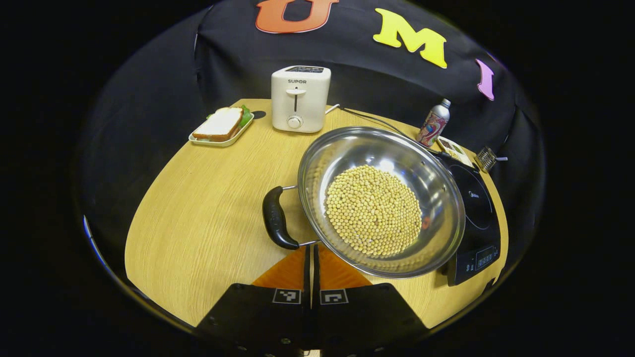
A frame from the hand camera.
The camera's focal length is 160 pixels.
Pixel column 230, row 280 lies at roughly fifteen centimetres from the camera.
The distance from the camera to pixel column 209, row 252 comes out to sixteen centimetres.
In the comparison between pixel column 253, row 93 and pixel column 390, row 148, the closer to the camera is pixel column 390, row 148.
Pixel column 412, row 228 is at a depth of twenty-two centimetres.
The camera sees pixel column 282, row 72 at a depth of twenty-four centimetres.
The z-distance from the camera to pixel column 199, row 170 is twenty-five centimetres.
